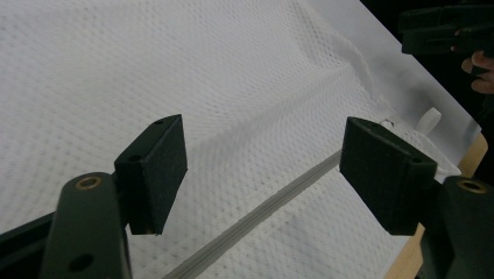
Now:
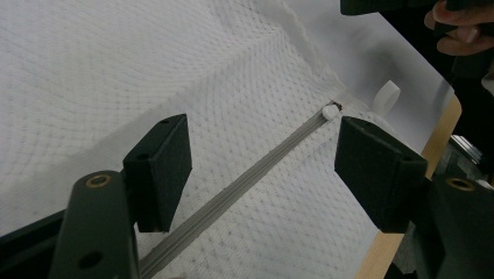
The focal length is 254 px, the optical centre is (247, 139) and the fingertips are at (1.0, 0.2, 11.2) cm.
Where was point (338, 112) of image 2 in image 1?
[392, 127]
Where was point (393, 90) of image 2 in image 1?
[435, 114]
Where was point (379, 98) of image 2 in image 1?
[423, 120]
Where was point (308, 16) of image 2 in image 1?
[366, 57]
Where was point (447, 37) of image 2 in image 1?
[480, 79]
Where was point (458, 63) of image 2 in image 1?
[488, 99]
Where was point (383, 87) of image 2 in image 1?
[428, 112]
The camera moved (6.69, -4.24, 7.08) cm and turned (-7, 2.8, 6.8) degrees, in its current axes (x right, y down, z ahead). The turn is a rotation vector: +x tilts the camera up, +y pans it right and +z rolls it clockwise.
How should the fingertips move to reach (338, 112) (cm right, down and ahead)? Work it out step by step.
Match in image 1: (392, 127)
Lens distortion: small
Corrected for the turn = (392, 127) rotated by (7, -2.8, -6.8) degrees = (374, 80)
Parallax in x = 374 − 338 = 36 px
Pixels from centre = 374 − 247 = 127 px
Depth = (focal length × move right − pixels from centre × move ahead) / parallax = (254 × 6.69 − 127 × 7.08) / 36 = (1699.26 − 899.16) / 36 = 800.1 / 36 = 22.2 cm
Right of the camera = (x − centre x) × depth / focal length = (338 − 247) × 22.2 / 254 = 8.0 cm
Down from the camera = (y − centre y) × depth / focal length = (112 − 139) × 22.2 / 254 = -2.4 cm
Offset = (right, down, depth) − fingertips = (8.0, -2.4, 22.2) − (1.0, 0.2, 11.2) = (7.0, -2.6, 11.0) cm
Would the fingertips close on that exact spot? no
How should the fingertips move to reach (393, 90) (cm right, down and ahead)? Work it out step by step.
Match in image 1: (435, 114)
Lens distortion: small
Corrected for the turn = (435, 114) rotated by (7, -2.8, -6.8) degrees = (415, 62)
Parallax in y = 62 − 90 = -28 px
Pixels from centre = 62 − 139 = -77 px
Depth = (focal length × move down − pixels from centre × move ahead) / parallax = (254 × (-4.24) − (-77) × 7.08) / (-28) = (-1076.96 − (-545.16)) / (-28) = -531.8 / (-28) = 19.0 cm
Right of the camera ≈ 11.0 cm
Down from the camera ≈ -3.8 cm
Offset = (right, down, depth) − fingertips = (11.0, -3.8, 19.0) − (1.0, 0.2, 11.2) = (10.0, -4.0, 7.8) cm
Would the fingertips close on that exact spot? no
